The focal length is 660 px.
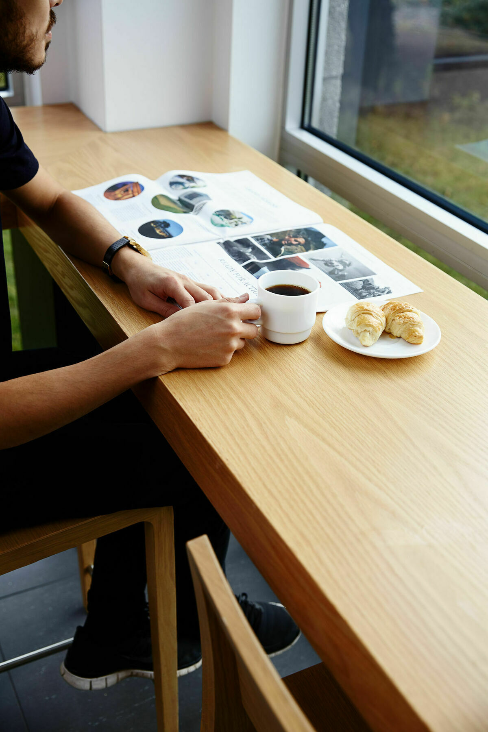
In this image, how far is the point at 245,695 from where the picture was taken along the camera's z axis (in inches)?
24.3

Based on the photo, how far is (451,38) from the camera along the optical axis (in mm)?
1421

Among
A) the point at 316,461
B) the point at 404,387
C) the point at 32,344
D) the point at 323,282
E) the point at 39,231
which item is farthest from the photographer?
the point at 32,344

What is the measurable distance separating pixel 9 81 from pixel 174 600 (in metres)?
1.67

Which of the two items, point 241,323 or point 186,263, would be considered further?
point 186,263

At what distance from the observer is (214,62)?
179cm

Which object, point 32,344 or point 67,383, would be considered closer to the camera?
point 67,383

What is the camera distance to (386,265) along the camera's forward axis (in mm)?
1137

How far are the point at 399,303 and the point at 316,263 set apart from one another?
0.23 metres

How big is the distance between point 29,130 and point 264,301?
1.10 m

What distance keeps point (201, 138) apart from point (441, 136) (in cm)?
61

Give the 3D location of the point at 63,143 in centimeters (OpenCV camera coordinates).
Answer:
(-45, -55, 162)

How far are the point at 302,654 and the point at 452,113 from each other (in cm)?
124

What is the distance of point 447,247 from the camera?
1366 millimetres

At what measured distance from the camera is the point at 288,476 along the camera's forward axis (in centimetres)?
70

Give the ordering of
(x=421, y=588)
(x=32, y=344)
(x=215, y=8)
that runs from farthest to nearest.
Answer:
(x=32, y=344)
(x=215, y=8)
(x=421, y=588)

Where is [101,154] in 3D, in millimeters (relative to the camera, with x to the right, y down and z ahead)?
(-344, -508, 1579)

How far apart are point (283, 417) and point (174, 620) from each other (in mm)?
479

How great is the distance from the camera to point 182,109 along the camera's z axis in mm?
1811

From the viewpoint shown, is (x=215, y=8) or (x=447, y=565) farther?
(x=215, y=8)

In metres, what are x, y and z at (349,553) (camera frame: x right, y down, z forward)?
(0.10, 0.17, 0.61)

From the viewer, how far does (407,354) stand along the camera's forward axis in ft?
2.93

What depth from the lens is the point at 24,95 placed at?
2.04 metres
